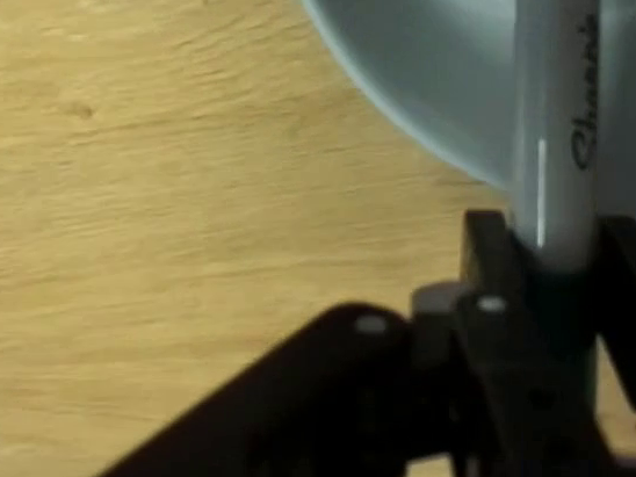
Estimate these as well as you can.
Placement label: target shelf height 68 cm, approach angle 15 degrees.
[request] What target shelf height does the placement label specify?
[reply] The placement label specifies a target shelf height of 68 cm.
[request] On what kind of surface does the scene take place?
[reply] The scene takes place on a light brown surface with a visible wood grain.
[request] In this picture, how far from the camera is the marker at (556, 28)? Measure in meters.
[reply] 0.149
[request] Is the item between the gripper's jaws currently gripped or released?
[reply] Gripped by the jaws
[request] Give an estimate of the distance between the marker at (556, 28) and the spot at (533, 14). Measure in meters.
[reply] 0.005
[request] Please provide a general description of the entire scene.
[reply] A dark gripper holds a grey Sharpie marker at the right side of the view. Behind the marker, a pale, rounded dish is partly visible at the upper right. Both are seen above a light wood-grain surface.
